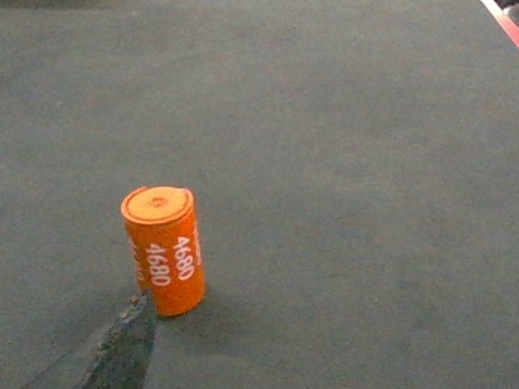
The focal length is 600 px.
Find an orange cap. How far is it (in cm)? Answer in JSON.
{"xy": [166, 250], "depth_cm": 37.6}
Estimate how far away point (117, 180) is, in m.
0.562
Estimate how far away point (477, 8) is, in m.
1.132
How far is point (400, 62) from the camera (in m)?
0.879
